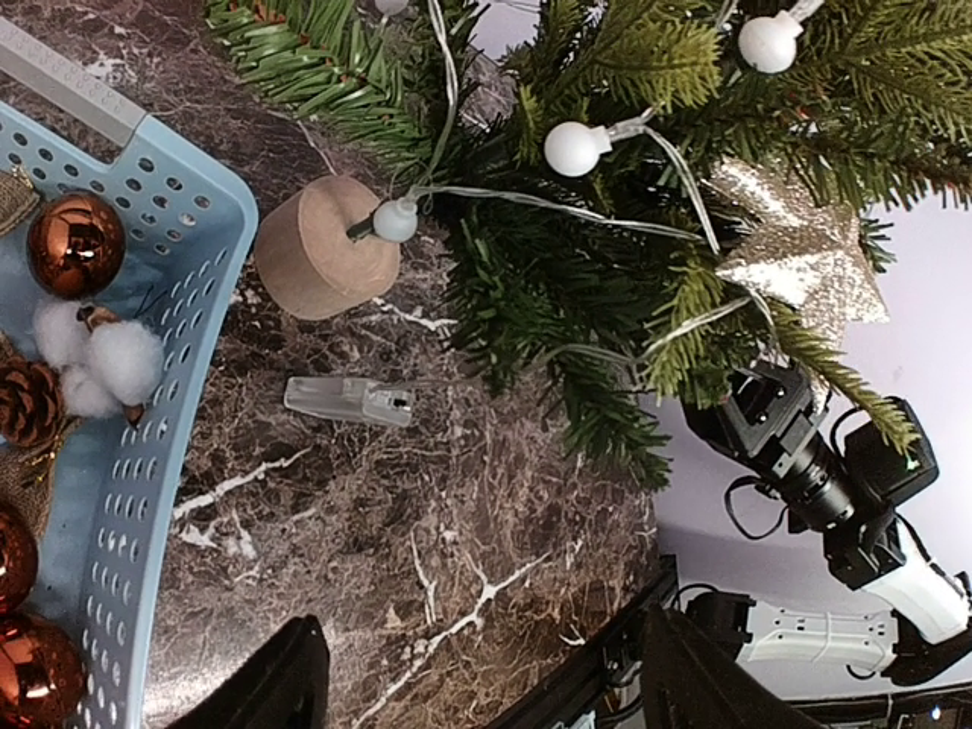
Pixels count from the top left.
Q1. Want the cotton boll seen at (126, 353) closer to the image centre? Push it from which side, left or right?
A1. left

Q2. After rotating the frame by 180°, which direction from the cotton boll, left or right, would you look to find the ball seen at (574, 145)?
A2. left

